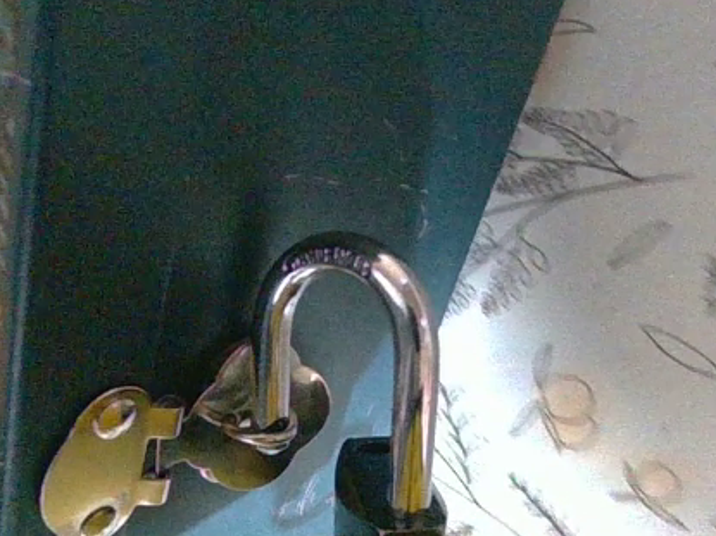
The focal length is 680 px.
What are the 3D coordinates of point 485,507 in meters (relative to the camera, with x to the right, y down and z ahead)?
(0.025, 0.048, 0.130)

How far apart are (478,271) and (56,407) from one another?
7.9 centimetres

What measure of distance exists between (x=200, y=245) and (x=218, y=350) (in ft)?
0.05

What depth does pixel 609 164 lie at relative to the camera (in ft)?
0.36

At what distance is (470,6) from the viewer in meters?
0.10

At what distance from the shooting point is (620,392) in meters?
0.11

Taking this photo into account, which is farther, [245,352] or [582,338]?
[582,338]

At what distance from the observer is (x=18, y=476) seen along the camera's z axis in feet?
0.24

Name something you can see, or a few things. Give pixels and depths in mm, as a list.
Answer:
- padlock (418, 361): 78 mm
- metal hasp (157, 455): 86 mm

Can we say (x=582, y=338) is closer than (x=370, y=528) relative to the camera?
No

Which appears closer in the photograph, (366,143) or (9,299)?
(9,299)

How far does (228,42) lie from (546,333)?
7.5 cm

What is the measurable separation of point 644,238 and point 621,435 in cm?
3.4

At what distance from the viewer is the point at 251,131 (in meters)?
0.08

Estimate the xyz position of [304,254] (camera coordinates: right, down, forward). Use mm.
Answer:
(-6, -2, 82)

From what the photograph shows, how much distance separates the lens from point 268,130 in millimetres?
81

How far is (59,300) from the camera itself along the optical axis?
69 millimetres

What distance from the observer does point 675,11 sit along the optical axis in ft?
0.34
